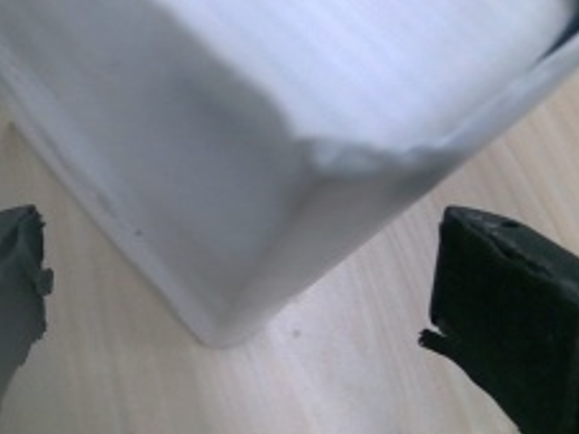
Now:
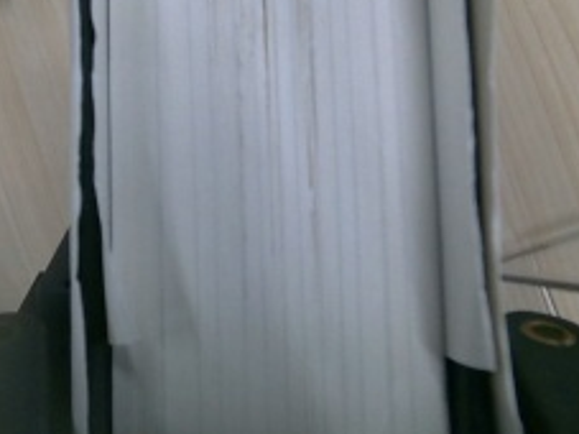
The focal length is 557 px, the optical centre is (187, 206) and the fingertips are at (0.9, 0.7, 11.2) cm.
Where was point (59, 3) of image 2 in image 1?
[35, 153]
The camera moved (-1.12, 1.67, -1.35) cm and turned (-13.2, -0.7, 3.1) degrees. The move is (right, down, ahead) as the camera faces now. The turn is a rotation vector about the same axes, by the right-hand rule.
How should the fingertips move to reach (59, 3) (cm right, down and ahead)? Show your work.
Match in image 1: (35, 153)
Lens distortion: small
Without the rotation = (35, 153) rotated by (13.2, 0.7, -3.1) degrees = (29, 27)
Disparity in x = 29 - 59 = -30 px
Pixels from centre = 29 - 187 = -158 px
Depth = (focal length * move right - pixels from centre * move ahead) / disparity = (557 * (-1.12) - (-158) * (-1.35)) / (-30) = (-623.84 - 213.3) / (-30) = -837.14 / (-30) = 27.9 cm
Right of the camera = (x - centre x) * depth / focal length = (59 - 187) * 27.9 / 557 = -6.4 cm
Down from the camera = (y - centre y) * depth / focal length = (3 - 206) * 27.9 / 557 = -10.2 cm
From the fingertips = (right, down, depth) - fingertips = (-6.4, -10.2, 27.9) - (0.9, 0.7, 11.2) = (-7.3, -10.9, 16.7) cm
Between the fingers? no
